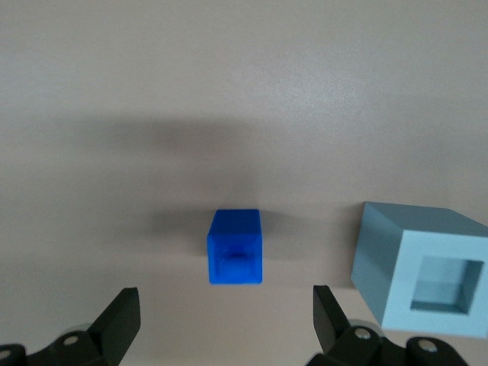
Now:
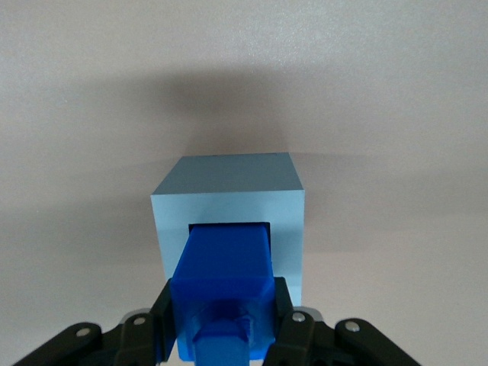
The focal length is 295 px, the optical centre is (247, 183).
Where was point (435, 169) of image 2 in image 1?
out of view
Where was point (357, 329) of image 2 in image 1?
on the gripper
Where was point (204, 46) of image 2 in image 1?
[407, 124]
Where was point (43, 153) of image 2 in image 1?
[252, 183]
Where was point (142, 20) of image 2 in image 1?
[367, 99]
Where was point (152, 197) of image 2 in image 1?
[405, 232]
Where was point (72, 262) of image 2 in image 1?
hidden
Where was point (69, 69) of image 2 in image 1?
[301, 123]
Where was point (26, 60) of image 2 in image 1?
[270, 112]
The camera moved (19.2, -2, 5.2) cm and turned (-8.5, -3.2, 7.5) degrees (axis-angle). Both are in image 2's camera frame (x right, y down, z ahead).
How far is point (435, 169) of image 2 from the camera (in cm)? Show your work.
Match in image 1: out of view, so can't triangulate
Depth by eye ≈ 24.6 cm
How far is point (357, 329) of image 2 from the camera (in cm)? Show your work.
Match in image 1: it moves with the camera, so can't triangulate
Depth by eye ≈ 9.6 cm
